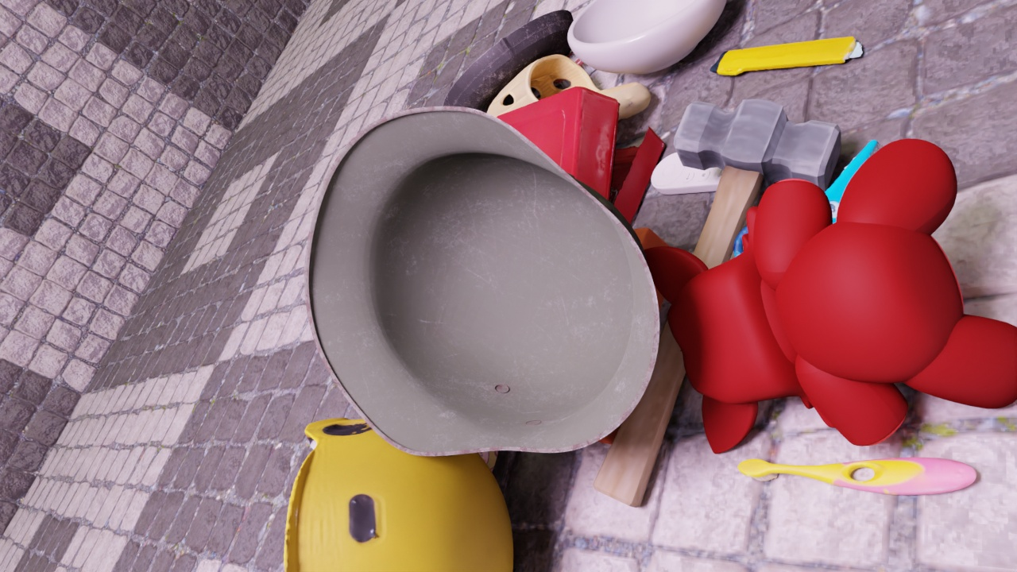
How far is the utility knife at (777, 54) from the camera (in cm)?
66.7
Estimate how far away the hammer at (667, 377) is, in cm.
55.6
